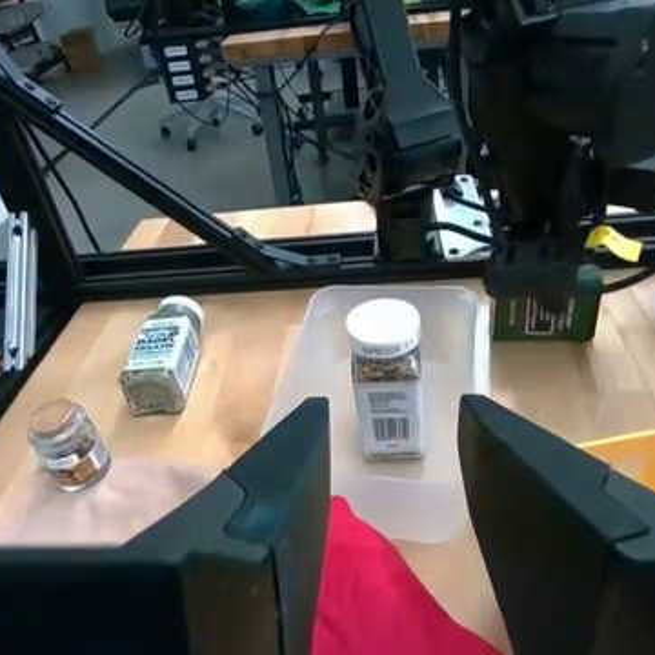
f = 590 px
Can the hand, opened 5 cm, get around the silver-capped jar? Return a boolean.

True

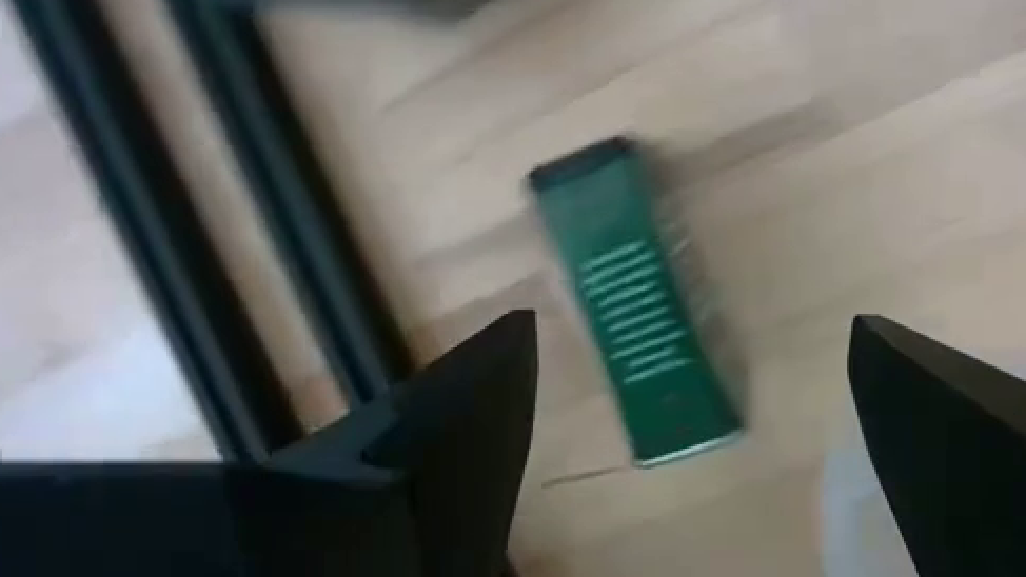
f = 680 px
Can the hand, opened 5 cm, get around the green tin? Return a boolean.

True

